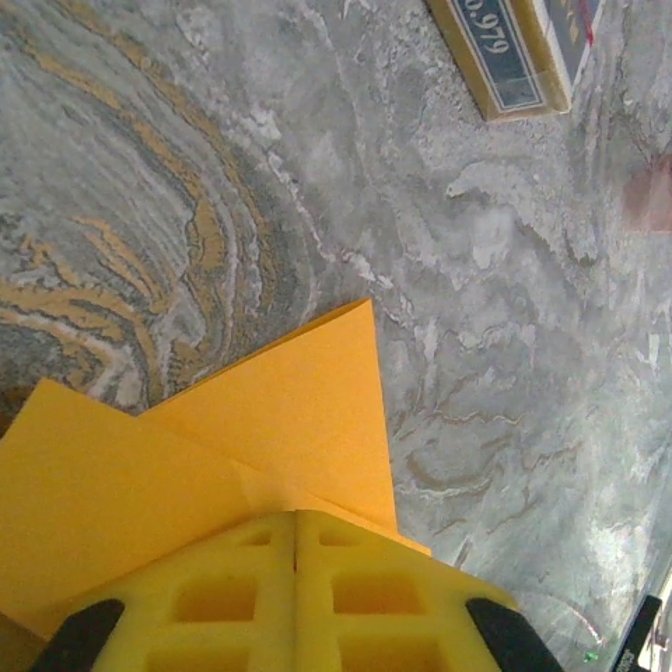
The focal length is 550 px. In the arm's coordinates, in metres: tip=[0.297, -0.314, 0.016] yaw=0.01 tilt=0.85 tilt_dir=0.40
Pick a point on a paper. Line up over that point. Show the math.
Paper: pixel (249, 448)
Spot straight below the gripper: (274, 535)
Gap right in the image ≈ -0.009 m
Gap up in the image ≈ 0.019 m
Image right, in the arm's axes = (cos(yaw), sin(yaw)) = (cos(0.01), sin(0.01)) = (1.000, 0.010)
Image up, in the arm's axes = (-sin(yaw), cos(yaw)) = (-0.010, 1.000)
Move = gap right × image right + gap up × image up = -0.009 × (1.000, 0.010) + 0.019 × (-0.010, 1.000) = (-0.009, 0.019) m
New position = tip + move = (0.297, -0.314) + (-0.009, 0.019) = (0.288, -0.295) m
Length of the move = √((-0.009)² + 0.019²) = 0.021 m
Already lined up (within 0.02 m)? 0.021 ≥ 0.02, so no
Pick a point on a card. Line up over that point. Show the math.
Card: pixel (521, 48)
Spot straight below the gripper: (274, 535)
Gap right in the image ≈ 0.053 m
Gap up in the image ≈ 0.088 m
Image right, in the arm's axes = (cos(yaw), sin(yaw)) = (cos(0.01), sin(0.01)) = (1.000, 0.010)
Image up, in the arm's axes = (-sin(yaw), cos(yaw)) = (-0.010, 1.000)
Move = gap right × image right + gap up × image up = 0.053 × (1.000, 0.010) + 0.088 × (-0.010, 1.000) = (0.052, 0.089) m
New position = tip + move = (0.297, -0.314) + (0.052, 0.089) = (0.349, -0.225) m
Length of the move = √(0.052² + 0.089²) = 0.103 m
Already lined up (within 0.02 m)? 0.103 ≥ 0.02, so no
